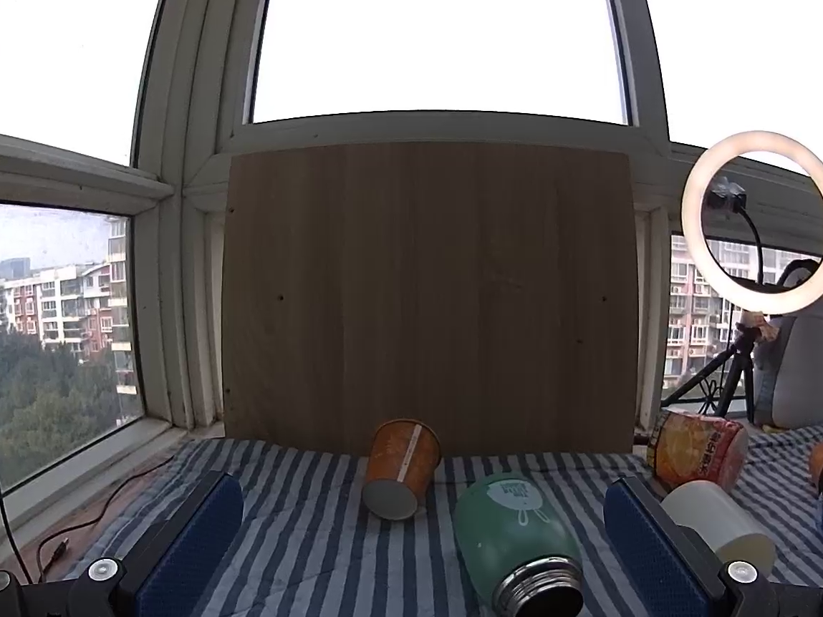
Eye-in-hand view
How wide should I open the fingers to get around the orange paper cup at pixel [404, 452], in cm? I'd estimate 6.0 centimetres.
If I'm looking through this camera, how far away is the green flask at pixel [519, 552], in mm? Roughly 242 millimetres from the viewpoint.
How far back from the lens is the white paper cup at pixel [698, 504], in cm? I'd estimate 26.3 centimetres.
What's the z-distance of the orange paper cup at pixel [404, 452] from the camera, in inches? Its depth is about 15.4 inches.
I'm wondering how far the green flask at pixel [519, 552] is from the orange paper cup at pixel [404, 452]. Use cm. I get 17.1 centimetres.
